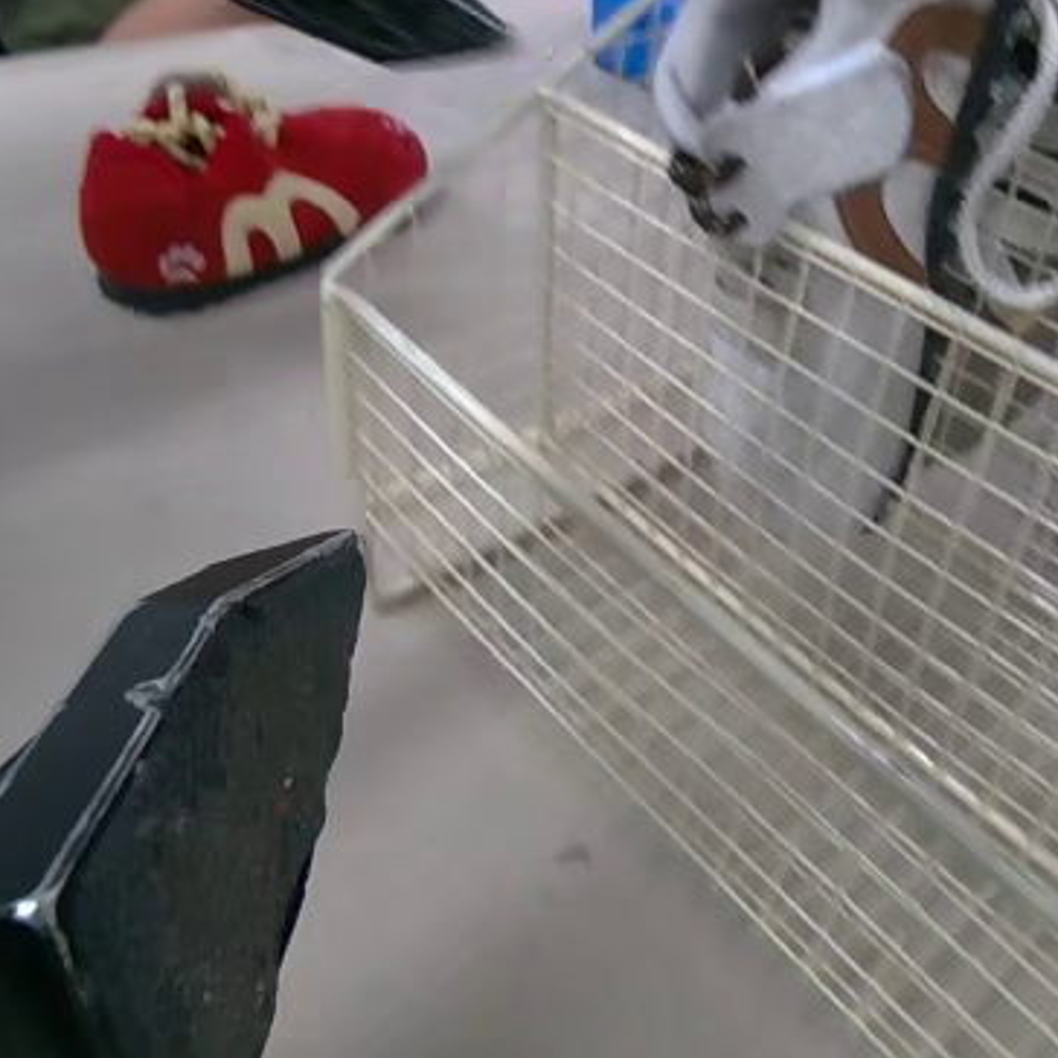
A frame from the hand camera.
width of the red shoe located at x=222, y=193 in scene = 3.1 inches
real length of the red shoe located at x=222, y=193 = 5.1 inches
the red shoe located at x=222, y=193 depth estimate = 16.6 inches
